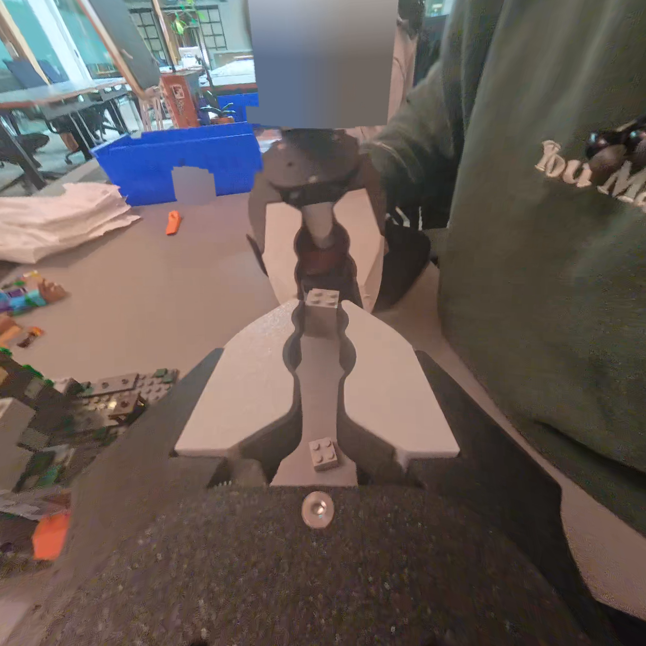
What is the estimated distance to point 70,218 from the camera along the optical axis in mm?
419

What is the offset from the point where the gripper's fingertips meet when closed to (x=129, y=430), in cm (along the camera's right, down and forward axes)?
(-4.5, 3.5, -7.8)

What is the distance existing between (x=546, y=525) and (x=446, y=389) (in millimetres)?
35

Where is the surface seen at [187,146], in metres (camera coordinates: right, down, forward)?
(-0.244, -0.318, 0.489)

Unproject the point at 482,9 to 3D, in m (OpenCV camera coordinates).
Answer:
(0.123, -0.242, 0.209)

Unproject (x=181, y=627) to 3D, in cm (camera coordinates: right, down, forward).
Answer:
(-1.9, 4.1, 3.7)

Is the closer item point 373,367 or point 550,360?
point 373,367

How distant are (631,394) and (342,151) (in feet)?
0.728

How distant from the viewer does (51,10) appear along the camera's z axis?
3.866m

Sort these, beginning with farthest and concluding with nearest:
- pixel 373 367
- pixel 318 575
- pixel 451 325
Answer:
pixel 451 325, pixel 373 367, pixel 318 575

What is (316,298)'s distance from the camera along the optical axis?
13.6 centimetres

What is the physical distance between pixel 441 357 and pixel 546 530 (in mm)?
205

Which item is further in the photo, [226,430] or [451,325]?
[451,325]

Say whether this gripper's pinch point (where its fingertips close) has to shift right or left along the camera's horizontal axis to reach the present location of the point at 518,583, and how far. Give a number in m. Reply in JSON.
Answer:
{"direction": "right", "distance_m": 0.031}

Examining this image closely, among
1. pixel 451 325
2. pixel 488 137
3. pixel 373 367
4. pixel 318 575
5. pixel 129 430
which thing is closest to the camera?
pixel 318 575

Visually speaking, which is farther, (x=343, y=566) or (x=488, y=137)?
(x=488, y=137)

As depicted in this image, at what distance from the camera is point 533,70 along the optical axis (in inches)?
6.55

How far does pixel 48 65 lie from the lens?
11.901ft

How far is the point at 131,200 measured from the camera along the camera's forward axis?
0.530 meters

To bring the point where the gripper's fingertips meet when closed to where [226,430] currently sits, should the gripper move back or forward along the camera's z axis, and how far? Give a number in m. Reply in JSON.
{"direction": "back", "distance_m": 0.077}

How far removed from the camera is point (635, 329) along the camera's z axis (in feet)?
0.418

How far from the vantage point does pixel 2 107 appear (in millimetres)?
1999

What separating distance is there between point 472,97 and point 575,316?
0.219 meters

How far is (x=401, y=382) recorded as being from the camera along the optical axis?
8.2 cm

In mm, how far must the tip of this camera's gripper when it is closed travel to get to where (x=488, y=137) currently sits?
183

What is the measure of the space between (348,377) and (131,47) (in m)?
1.189

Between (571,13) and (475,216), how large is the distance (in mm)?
107
